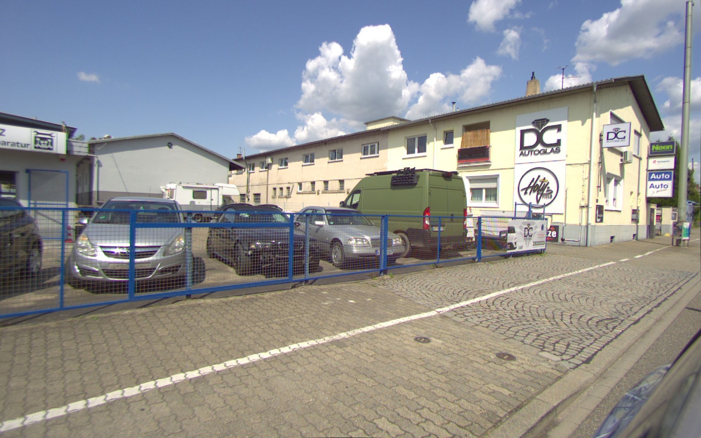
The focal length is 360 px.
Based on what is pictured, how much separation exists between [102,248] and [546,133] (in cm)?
1939

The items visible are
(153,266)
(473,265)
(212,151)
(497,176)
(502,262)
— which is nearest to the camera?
(153,266)

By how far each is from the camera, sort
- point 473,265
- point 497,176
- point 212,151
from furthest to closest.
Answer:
point 212,151
point 497,176
point 473,265

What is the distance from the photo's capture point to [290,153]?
37.0 meters

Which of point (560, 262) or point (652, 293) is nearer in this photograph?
point (652, 293)

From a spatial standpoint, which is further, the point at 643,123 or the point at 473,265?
the point at 643,123

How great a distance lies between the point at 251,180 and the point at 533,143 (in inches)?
1279

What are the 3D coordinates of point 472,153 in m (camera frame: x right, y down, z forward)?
(7.43, -3.44, 21.18)

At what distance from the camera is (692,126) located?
18.4 metres

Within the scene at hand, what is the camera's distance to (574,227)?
56.8ft

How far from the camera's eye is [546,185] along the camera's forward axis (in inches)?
718

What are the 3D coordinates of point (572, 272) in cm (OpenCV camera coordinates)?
(548, 135, 877)

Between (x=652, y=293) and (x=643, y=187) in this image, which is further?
(x=643, y=187)

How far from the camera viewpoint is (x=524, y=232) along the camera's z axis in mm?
11962

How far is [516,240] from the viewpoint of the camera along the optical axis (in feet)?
38.0

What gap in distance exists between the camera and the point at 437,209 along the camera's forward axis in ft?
34.2

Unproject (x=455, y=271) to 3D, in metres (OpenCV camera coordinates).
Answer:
(2.60, 1.30, 8.59)

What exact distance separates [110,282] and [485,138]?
65.0ft

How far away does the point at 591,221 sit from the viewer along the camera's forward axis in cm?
1679

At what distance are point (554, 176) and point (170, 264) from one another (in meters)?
18.2

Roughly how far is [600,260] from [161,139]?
31.8 meters

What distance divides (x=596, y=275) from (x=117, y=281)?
9912mm

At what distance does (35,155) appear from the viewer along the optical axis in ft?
36.3
